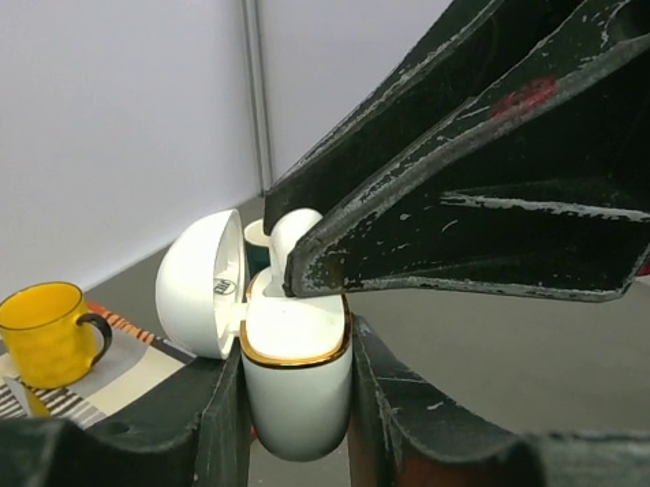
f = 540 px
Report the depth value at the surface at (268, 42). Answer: 0.936 m
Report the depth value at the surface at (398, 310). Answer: 0.665 m
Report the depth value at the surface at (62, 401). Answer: 0.527 m
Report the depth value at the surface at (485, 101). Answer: 0.107 m
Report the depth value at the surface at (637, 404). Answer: 0.514 m
